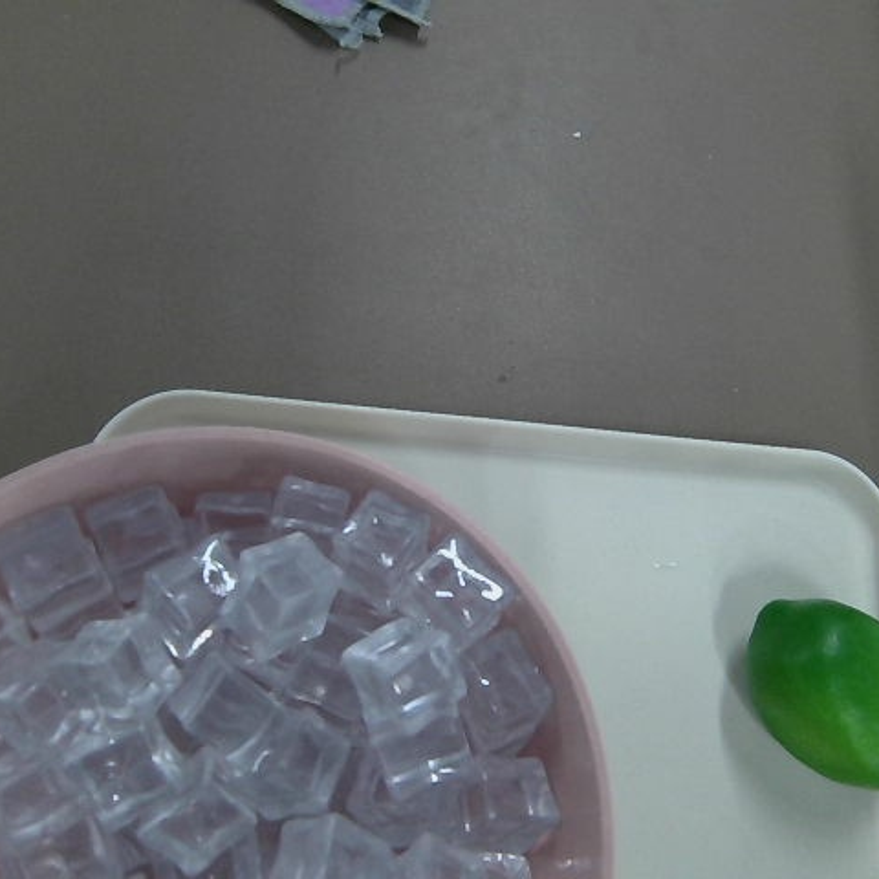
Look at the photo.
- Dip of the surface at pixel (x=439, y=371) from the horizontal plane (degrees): 0°
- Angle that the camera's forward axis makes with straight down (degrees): 16°
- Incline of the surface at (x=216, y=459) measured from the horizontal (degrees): 53°
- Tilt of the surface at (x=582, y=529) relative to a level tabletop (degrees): 1°
